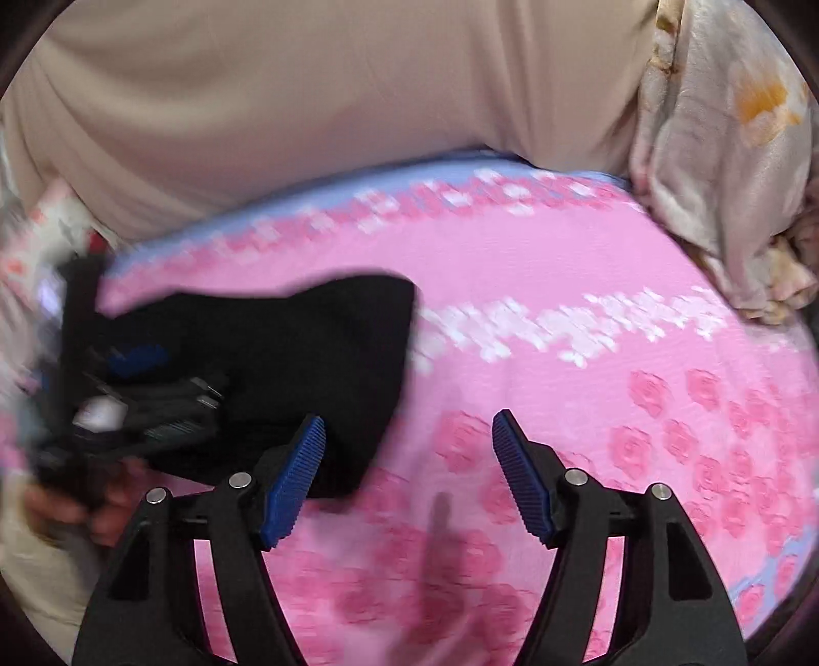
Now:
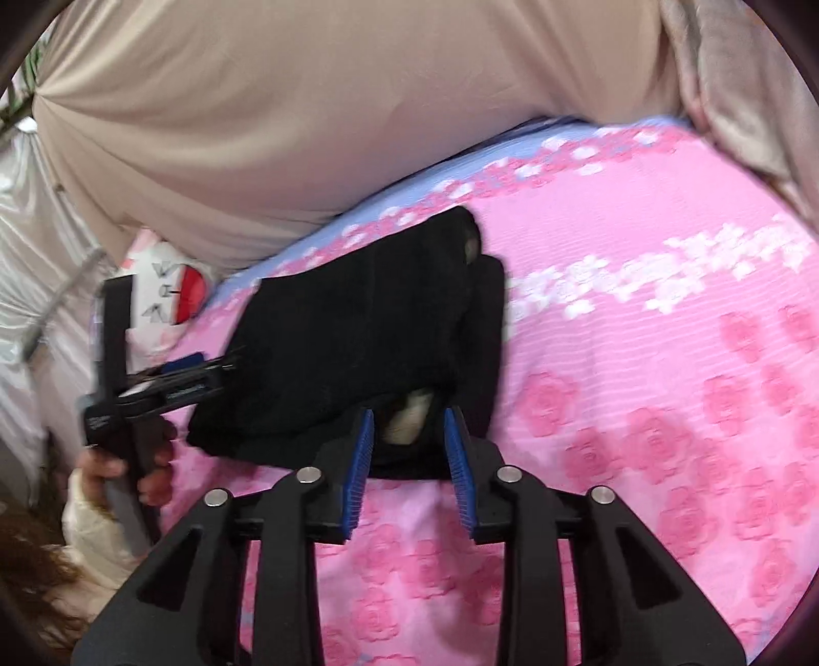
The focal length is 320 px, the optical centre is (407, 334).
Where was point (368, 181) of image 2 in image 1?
[292, 175]
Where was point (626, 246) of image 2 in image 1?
[546, 294]
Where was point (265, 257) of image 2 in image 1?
[168, 232]
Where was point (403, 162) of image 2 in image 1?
[333, 163]
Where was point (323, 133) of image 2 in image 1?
[263, 116]
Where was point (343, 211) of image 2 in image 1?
[257, 198]
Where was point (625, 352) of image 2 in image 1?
[539, 398]
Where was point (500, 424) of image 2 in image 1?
[412, 457]
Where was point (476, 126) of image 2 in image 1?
[416, 143]
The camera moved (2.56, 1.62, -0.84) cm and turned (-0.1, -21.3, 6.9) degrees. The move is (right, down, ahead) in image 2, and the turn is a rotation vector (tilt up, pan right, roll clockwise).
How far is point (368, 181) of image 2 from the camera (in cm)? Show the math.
Same point in image 1: (292, 175)
Lens distortion: too large to triangulate
Depth by eye ~ 49.4 cm
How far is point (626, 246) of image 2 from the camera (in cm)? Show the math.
Same point in image 1: (546, 294)
Lens distortion: too large to triangulate
Depth by eye ~ 20.9 cm
